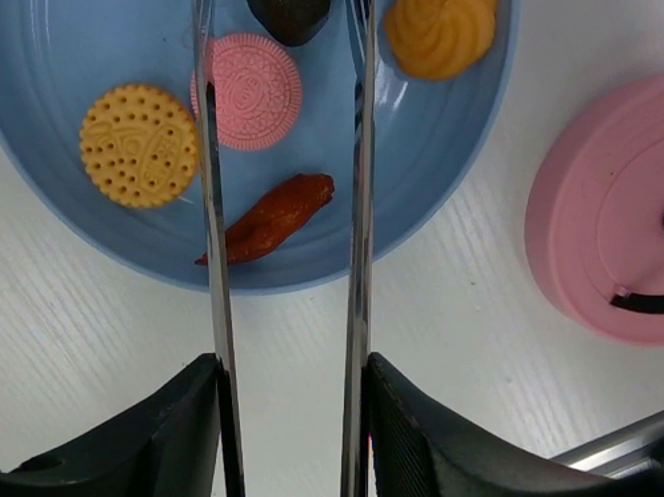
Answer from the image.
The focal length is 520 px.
Find the depth of the blue plate.
A. 19.6 centimeters
B. 11.7 centimeters
A. 19.6 centimeters
narrower than 2.1 centimeters, the plated food?
A. No
B. Yes
A. No
